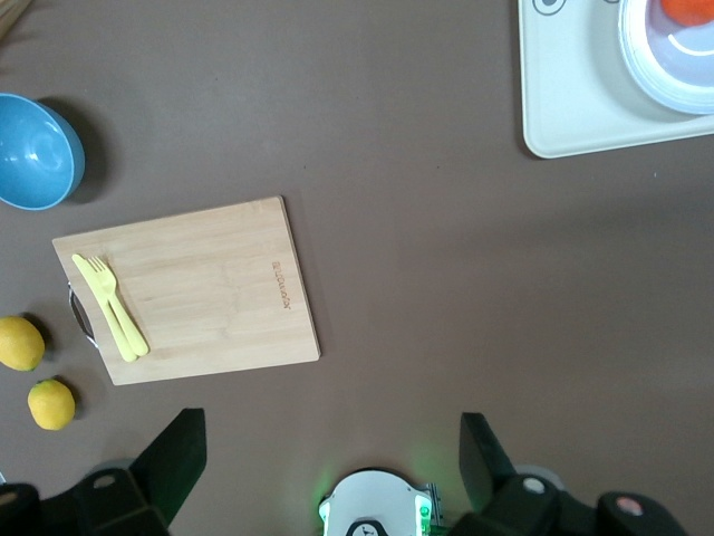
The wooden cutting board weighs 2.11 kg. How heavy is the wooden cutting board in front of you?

2.11 kg

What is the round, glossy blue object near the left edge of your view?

A bowl

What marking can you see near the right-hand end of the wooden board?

A line of small brown lettering

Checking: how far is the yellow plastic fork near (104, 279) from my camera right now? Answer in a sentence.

Along the camera's viewing axis, the yellow plastic fork near (104, 279) is 60 centimetres out.

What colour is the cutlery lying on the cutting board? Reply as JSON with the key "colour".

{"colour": "yellow"}

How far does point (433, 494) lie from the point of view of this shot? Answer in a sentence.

Along the camera's viewing axis, point (433, 494) is 71 centimetres out.

